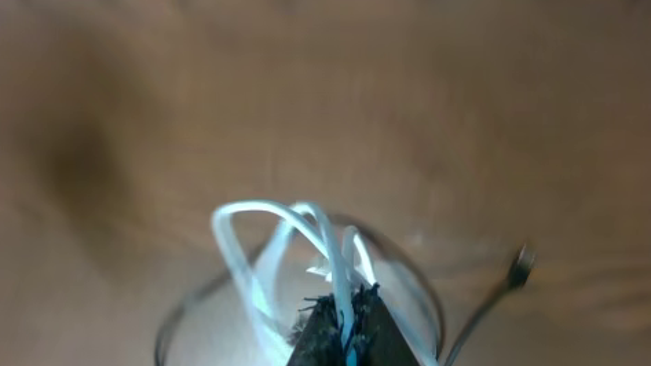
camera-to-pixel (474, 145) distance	38.0cm
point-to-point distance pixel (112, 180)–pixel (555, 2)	45.1cm
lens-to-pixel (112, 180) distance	46.1cm
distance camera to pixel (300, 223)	40.6cm
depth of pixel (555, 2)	37.1cm
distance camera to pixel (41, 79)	48.8cm
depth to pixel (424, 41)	39.4cm
